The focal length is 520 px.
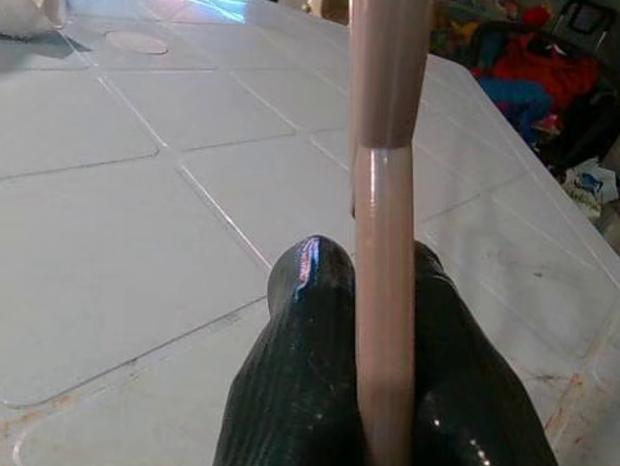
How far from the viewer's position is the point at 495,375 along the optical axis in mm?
61

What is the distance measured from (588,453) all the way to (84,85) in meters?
0.31

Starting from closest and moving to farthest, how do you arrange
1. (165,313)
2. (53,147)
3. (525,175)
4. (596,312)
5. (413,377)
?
1. (413,377)
2. (165,313)
3. (53,147)
4. (596,312)
5. (525,175)

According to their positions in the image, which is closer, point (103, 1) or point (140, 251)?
point (140, 251)

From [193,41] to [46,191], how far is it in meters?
0.27

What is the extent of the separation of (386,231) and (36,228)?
6.83 inches

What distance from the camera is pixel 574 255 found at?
13.75 inches

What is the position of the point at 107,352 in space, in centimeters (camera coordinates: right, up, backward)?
(-6.3, -3.7, -16.2)

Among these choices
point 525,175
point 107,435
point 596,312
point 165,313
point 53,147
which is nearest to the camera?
point 107,435

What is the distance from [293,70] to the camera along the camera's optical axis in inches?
18.62

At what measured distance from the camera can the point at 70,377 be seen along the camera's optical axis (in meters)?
0.15

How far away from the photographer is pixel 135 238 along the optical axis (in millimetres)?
209

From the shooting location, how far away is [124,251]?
0.20m

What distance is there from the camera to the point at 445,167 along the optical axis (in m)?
0.40

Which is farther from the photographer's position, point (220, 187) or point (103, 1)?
point (103, 1)

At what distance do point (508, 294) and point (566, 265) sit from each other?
7.9 centimetres

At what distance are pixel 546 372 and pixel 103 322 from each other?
0.623 feet

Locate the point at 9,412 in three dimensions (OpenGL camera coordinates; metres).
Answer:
(-0.079, -0.047, -0.137)

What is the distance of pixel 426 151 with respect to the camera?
0.42m

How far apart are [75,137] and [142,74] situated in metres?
0.11

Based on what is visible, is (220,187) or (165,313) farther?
(220,187)

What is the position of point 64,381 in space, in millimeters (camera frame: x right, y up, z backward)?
(-70, -43, -149)

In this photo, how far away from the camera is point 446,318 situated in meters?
0.07
